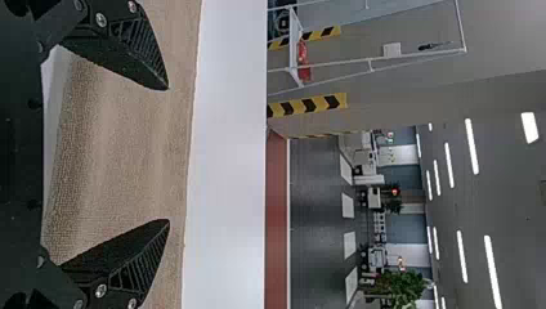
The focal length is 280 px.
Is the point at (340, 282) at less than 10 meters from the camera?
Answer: yes
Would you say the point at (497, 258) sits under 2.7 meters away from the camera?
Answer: no
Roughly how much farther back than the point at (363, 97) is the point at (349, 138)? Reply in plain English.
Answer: Just about 4.96 meters.
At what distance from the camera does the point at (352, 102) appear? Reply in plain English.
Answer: About 2.18 meters.
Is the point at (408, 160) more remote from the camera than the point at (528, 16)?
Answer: yes
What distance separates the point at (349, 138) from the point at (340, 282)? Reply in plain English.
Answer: Close to 3.38 meters.
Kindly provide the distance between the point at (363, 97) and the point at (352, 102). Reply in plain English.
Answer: Looks like 0.09 meters.
